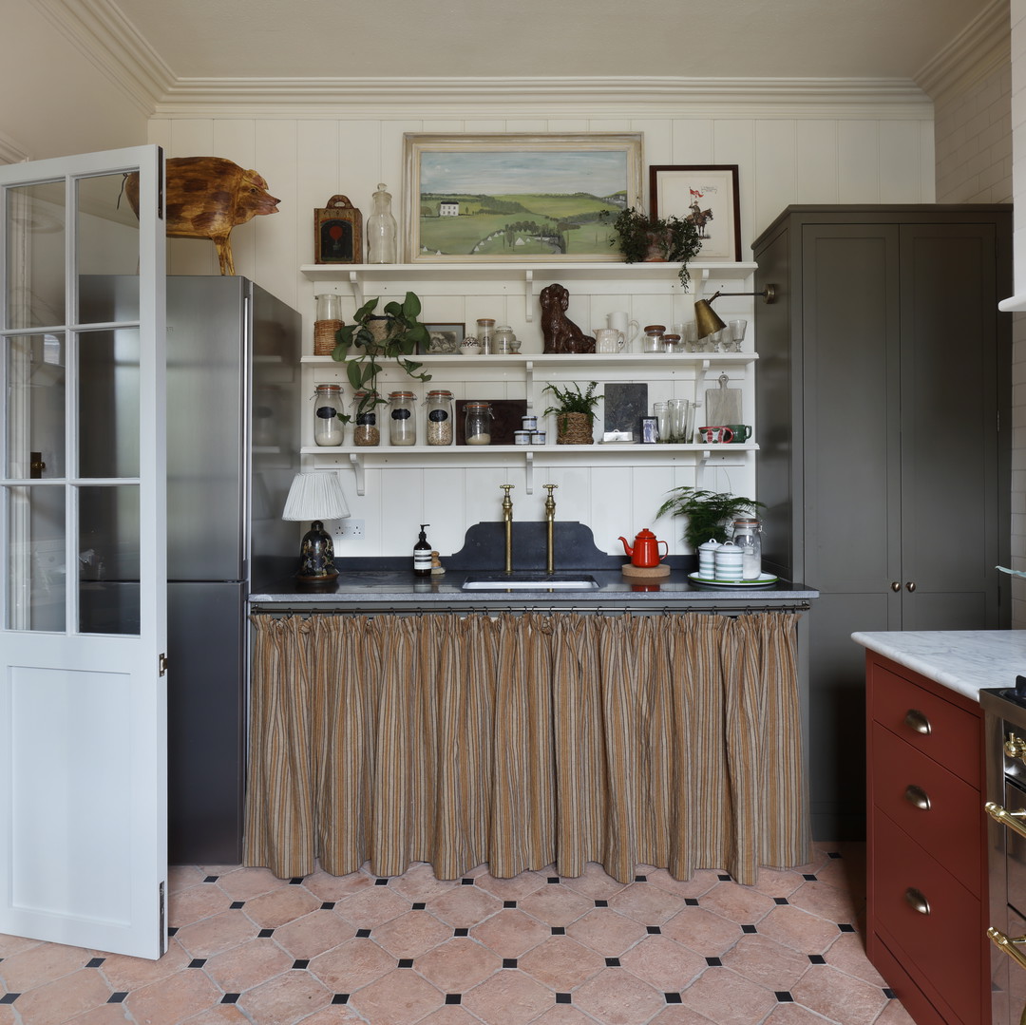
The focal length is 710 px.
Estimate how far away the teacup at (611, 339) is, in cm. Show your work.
Opposite edges: (595, 340), (625, 340)
True size: about 13.0 cm
Size in pixels = 625 - 595 = 30 px
Distance from the camera = focal length * true size / size in pixels = 710 * 13.0 / 30 = 307.7 cm
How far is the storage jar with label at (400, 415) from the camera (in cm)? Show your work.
Opposite edges: (401, 390), (404, 446)
True size: about 23.5 cm
Size in pixels = sqrt((404 - 401)^2 + (446 - 390)^2) = 56 px
Distance from the camera = focal length * true size / size in pixels = 710 * 23.5 / 56 = 297.9 cm
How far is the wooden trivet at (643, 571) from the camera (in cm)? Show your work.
Opposite edges: (621, 571), (670, 572)
True size: about 19.8 cm
Size in pixels = sqrt((670 - 621)^2 + (572 - 571)^2) = 49 px
Distance from the camera = focal length * true size / size in pixels = 710 * 19.8 / 49 = 286.9 cm
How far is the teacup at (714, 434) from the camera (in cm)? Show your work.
Opposite edges: (699, 434), (733, 434)
True size: about 14.6 cm
Size in pixels = 733 - 699 = 34 px
Distance from the camera = focal length * true size / size in pixels = 710 * 14.6 / 34 = 304.9 cm
